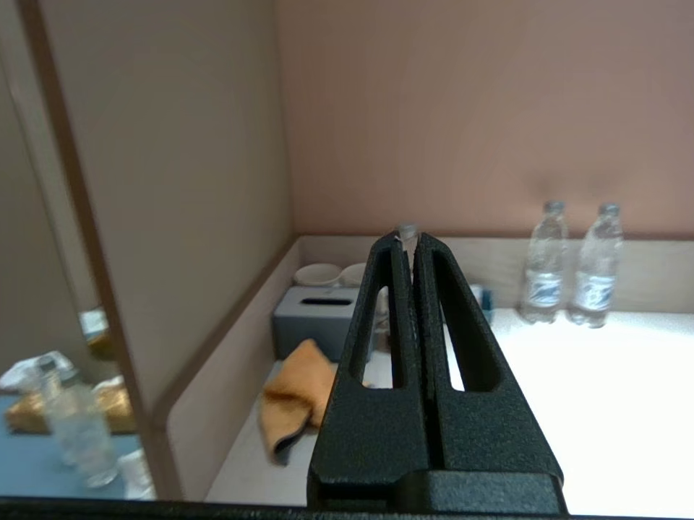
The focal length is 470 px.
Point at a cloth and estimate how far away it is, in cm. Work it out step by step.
Position in the image: (297, 386)
Edge pixels: (261, 434), (332, 363)
Apparent span = sqrt((332 - 261)^2 + (434 - 363)^2) = 100 px
Physical span ≈ 14.4 cm
Distance from the camera = focal length * physical span / apparent span = 470 * 14.4 / 100 = 67.7 cm
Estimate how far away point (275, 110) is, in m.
0.799
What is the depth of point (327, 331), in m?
0.769
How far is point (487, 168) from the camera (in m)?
0.857
